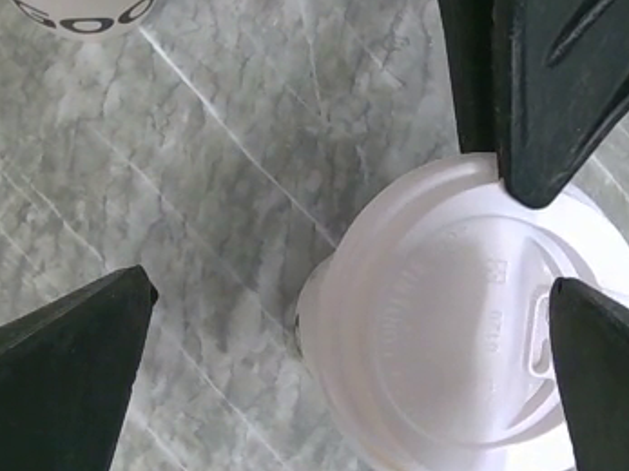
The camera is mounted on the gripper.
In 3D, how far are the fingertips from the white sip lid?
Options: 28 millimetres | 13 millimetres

28 millimetres

